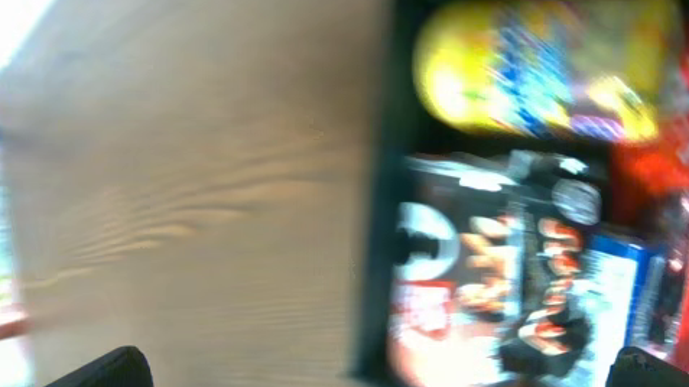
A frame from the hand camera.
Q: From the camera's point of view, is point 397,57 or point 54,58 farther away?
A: That would be point 54,58.
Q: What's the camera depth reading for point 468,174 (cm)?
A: About 17.8 cm.
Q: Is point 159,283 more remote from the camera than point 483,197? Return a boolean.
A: True
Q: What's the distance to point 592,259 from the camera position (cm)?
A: About 15.6 cm.
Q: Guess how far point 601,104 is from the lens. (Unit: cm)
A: 15.7 cm from the camera.
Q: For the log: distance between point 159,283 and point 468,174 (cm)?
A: The distance is about 38.7 cm.
